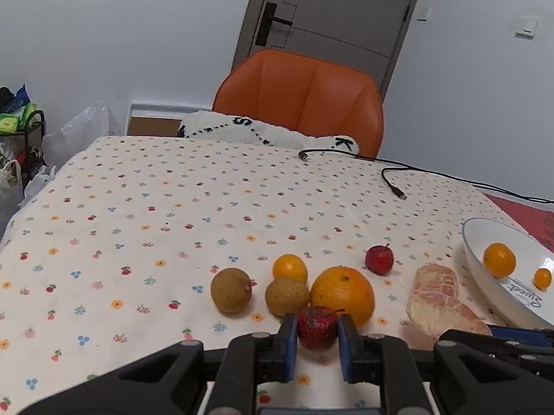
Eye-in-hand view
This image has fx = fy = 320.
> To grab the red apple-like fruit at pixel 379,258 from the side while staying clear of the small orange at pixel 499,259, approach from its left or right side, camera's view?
left
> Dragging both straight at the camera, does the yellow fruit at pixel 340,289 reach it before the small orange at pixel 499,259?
yes
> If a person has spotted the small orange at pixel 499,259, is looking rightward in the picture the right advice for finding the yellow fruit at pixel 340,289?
no
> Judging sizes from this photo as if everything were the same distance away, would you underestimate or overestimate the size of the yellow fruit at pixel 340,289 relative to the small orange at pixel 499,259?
overestimate
